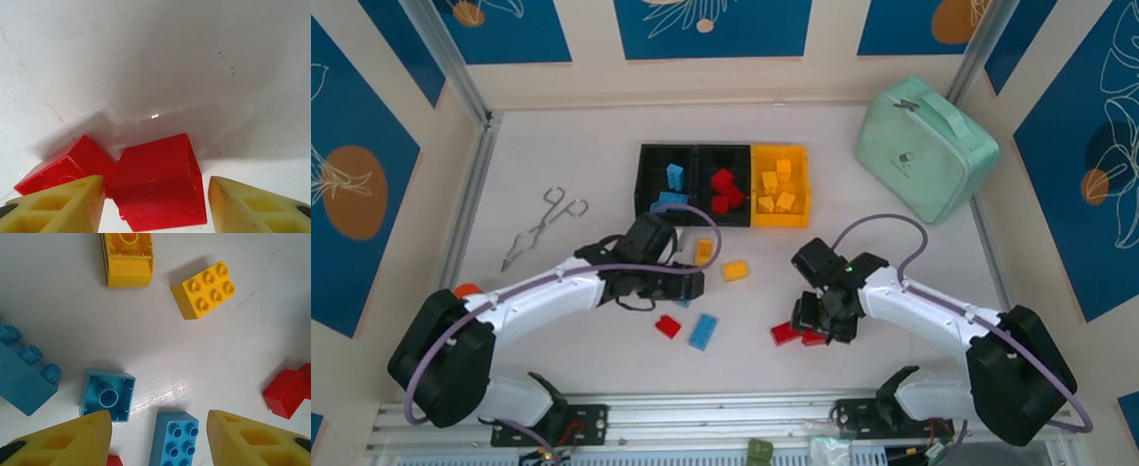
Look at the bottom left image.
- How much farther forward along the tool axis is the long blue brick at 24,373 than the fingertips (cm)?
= 1.3
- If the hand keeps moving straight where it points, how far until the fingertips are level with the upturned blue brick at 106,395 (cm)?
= 3.5
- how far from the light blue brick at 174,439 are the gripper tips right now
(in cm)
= 7.4
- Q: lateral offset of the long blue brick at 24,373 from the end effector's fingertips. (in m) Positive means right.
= -0.069
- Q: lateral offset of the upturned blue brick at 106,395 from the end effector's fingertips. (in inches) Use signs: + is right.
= -1.4
